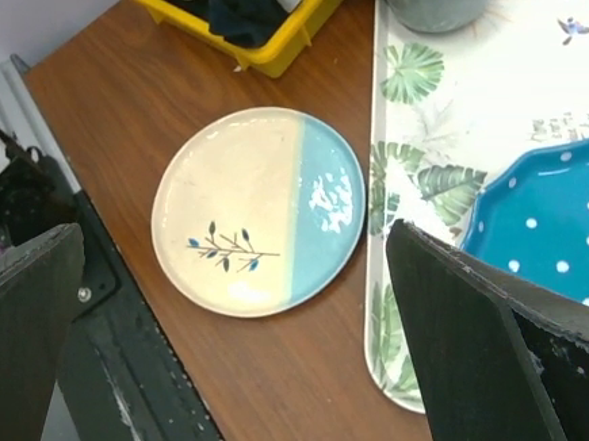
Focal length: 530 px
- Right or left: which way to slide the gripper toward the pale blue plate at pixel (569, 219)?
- From what I can see, right.
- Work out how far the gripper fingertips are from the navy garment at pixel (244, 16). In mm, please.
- About 398 mm from the navy garment at pixel (244, 16).
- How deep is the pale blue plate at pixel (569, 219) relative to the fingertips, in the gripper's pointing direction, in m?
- 0.148 m more.
